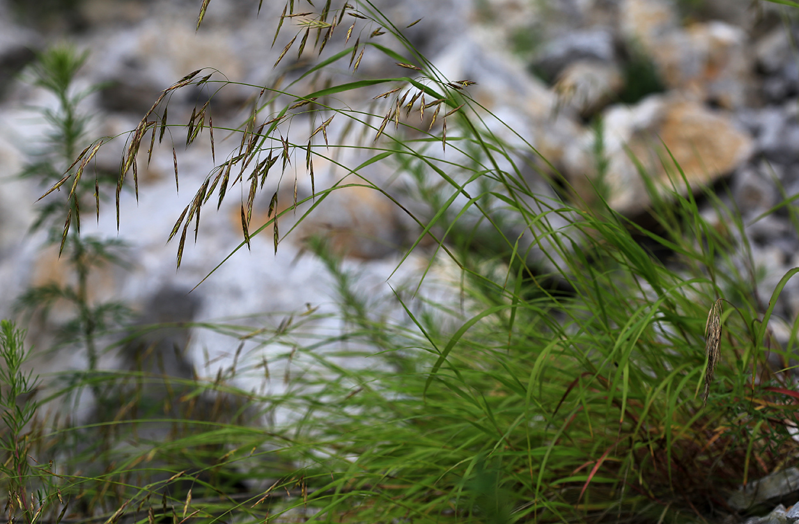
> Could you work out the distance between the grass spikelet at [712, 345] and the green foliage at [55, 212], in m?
0.575
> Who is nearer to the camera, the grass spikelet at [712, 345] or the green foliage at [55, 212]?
grass spikelet
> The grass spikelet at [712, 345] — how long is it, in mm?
58
